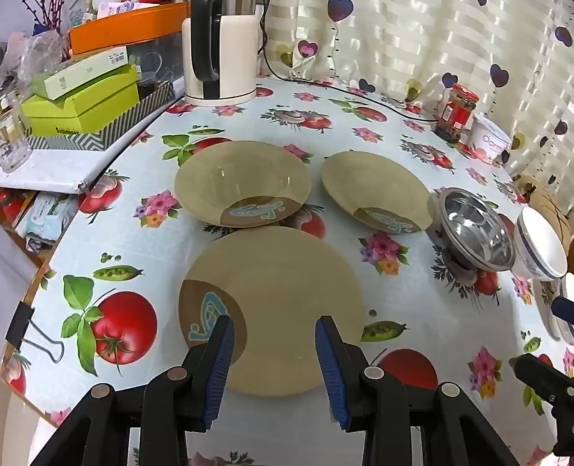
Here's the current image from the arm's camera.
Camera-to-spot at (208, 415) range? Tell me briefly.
Somewhere near 6.2 cm.
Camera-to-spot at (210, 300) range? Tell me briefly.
Somewhere near 19.9 cm.
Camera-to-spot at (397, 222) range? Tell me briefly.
Somewhere near 27.0 cm.
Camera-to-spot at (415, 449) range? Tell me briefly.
Somewhere near 13.9 cm.
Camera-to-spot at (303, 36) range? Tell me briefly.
Somewhere near 51.1 cm.
